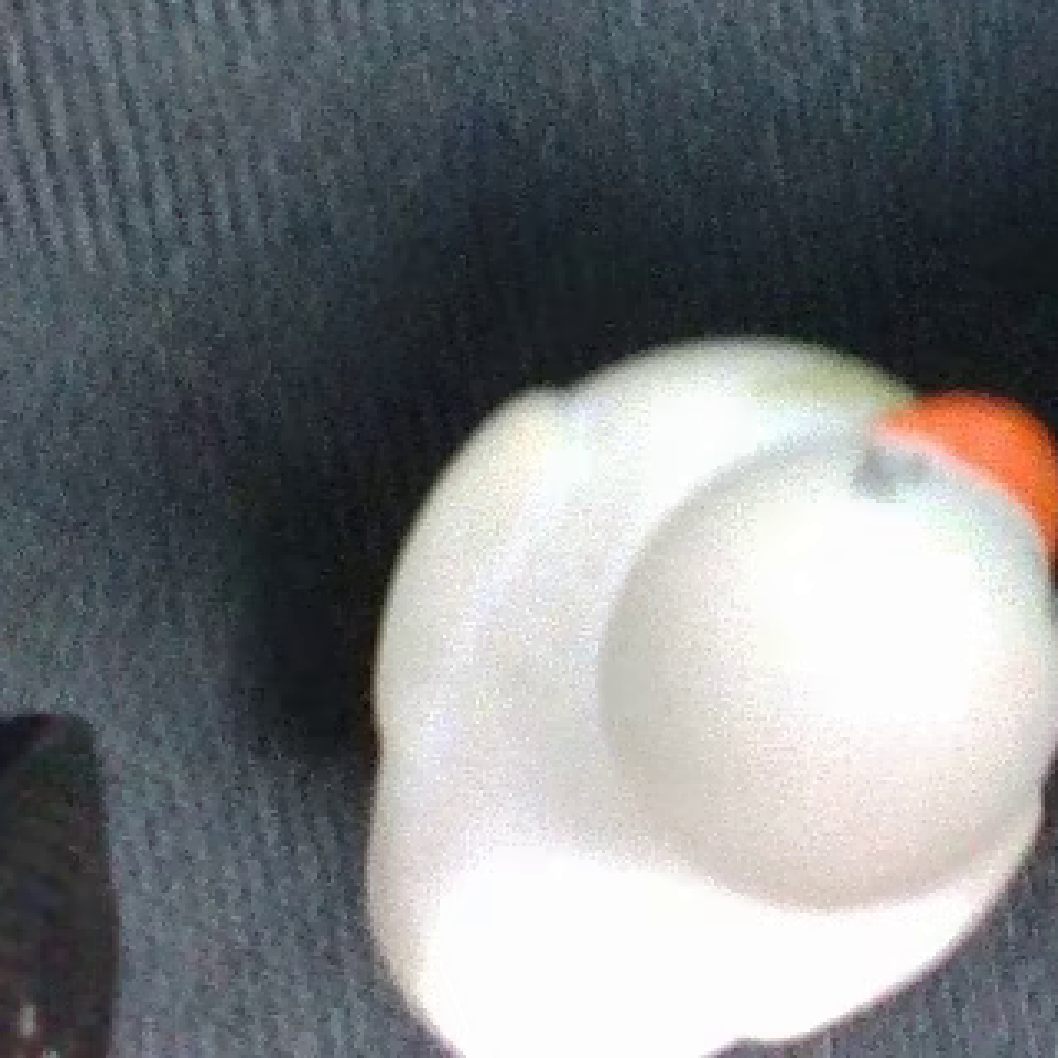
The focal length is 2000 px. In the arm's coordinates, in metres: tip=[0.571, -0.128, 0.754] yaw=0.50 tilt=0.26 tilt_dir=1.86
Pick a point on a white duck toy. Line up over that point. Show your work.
White duck toy: pixel (722, 689)
Spot straight below the gripper: (725, 845)
Gap right in the picture ≈ -0.001 m
Gap up in the picture ≈ 0.014 m
Picture right, in the arm's axes = (cos(yaw), sin(yaw)) = (cos(0.50), sin(0.50)) = (0.878, 0.479)
Picture up, in the arm's axes = (-sin(yaw), cos(yaw)) = (-0.479, 0.878)
Move = gap right × picture right + gap up × picture up = -0.001 × (0.878, 0.479) + 0.014 × (-0.479, 0.878) = (-0.008, 0.012) m
New position = tip + move = (0.571, -0.128) + (-0.008, 0.012) = (0.563, -0.116) m
Length of the move = √((-0.008)² + 0.012²) = 0.014 m
Lined up before the move (within 0.02 m)? 0.014 < 0.02, so yes
